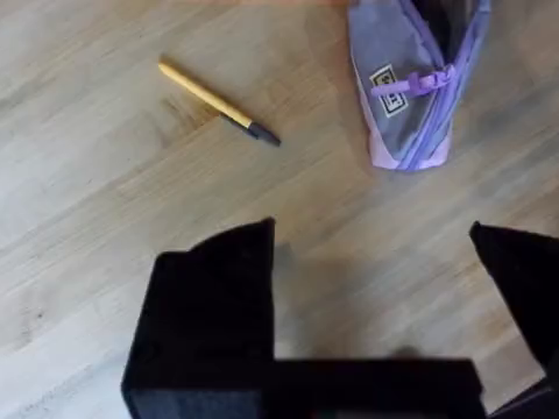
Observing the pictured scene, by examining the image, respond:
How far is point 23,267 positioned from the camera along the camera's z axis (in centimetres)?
39.9

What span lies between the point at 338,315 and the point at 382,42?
24.6 centimetres

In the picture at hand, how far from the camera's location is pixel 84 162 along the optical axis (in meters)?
0.41

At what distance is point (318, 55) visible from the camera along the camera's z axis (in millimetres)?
427

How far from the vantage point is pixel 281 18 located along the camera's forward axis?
43.6 cm

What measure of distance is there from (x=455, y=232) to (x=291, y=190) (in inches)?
6.17

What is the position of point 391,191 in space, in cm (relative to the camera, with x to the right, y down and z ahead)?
(10.6, -1.7, 40.1)

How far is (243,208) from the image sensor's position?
1.319 feet

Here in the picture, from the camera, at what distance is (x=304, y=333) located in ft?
1.25

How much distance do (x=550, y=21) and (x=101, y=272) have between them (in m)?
0.50

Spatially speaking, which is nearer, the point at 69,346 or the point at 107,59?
the point at 69,346

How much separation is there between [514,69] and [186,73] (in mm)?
323

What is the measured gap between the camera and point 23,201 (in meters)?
0.41

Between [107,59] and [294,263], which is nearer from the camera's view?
[294,263]

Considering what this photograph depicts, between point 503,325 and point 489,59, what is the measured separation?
25.4 cm

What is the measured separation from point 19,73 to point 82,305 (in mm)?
248

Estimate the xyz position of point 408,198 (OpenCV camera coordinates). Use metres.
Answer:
(0.121, -0.010, 0.400)

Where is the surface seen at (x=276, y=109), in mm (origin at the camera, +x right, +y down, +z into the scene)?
(-3, -98, 418)

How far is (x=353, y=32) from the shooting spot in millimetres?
386

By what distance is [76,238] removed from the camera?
15.83 inches

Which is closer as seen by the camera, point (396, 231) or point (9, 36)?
point (396, 231)
